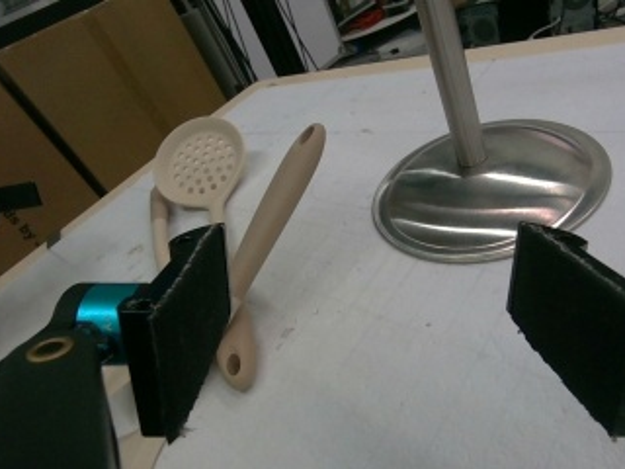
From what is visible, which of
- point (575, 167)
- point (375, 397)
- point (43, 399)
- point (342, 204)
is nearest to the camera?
point (43, 399)

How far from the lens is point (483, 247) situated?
231 mm

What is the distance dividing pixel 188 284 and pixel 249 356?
0.16 metres

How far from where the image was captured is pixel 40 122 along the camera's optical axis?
170.5 centimetres

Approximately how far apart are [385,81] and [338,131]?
0.352ft

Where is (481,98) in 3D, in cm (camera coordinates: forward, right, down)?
(36.2, 14.7, -11.8)

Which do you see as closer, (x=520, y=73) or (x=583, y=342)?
(x=583, y=342)

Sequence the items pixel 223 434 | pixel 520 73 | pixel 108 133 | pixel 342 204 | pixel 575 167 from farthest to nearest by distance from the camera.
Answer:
pixel 108 133
pixel 520 73
pixel 342 204
pixel 575 167
pixel 223 434

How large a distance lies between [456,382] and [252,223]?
0.14 m

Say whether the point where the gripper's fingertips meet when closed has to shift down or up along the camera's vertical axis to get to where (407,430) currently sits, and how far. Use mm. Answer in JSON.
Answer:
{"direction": "down", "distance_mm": 77}

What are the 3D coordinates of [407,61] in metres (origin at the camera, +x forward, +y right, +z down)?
(0.504, 0.114, -0.207)

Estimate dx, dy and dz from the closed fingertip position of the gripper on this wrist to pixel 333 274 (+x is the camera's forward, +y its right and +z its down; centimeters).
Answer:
(16.1, 0.1, 2.0)

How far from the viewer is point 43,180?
1725mm

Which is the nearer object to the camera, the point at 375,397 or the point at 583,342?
the point at 583,342

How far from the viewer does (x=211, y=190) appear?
1.431ft

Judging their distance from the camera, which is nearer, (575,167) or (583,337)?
(583,337)

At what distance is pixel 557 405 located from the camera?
161mm

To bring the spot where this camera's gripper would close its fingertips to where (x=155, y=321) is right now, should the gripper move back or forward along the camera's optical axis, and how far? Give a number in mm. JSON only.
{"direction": "back", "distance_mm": 44}

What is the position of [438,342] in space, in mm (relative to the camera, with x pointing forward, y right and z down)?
(203, 61, 52)

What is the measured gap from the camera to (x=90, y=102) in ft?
5.76

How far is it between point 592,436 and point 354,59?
2773 millimetres

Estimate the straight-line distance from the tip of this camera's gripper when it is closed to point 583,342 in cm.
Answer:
5.5

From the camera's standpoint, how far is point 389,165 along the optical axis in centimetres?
34.4

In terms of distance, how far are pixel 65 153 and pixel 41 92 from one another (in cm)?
24.4

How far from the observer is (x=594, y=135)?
26.5 centimetres

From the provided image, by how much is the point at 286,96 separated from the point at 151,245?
0.960 ft

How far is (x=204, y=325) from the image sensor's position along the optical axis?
0.279 feet
